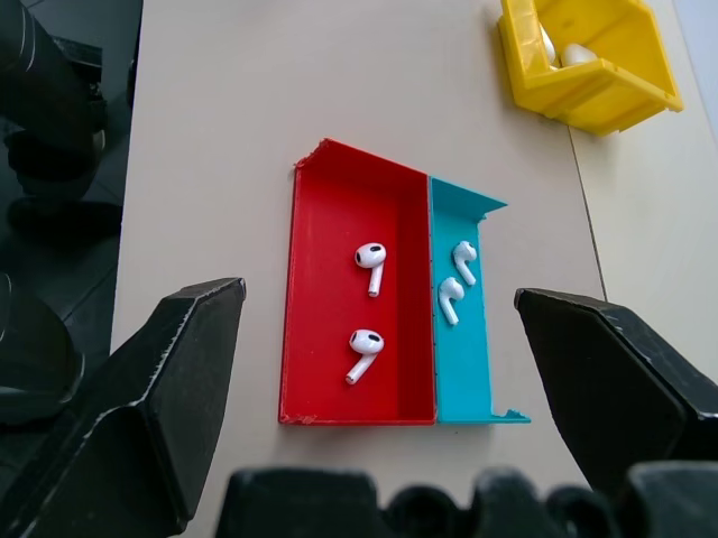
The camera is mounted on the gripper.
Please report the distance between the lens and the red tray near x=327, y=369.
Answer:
23.3 centimeters.
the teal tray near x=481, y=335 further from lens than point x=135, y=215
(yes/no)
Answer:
Yes.
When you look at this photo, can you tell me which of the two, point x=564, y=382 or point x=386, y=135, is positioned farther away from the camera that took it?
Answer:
Point x=386, y=135.
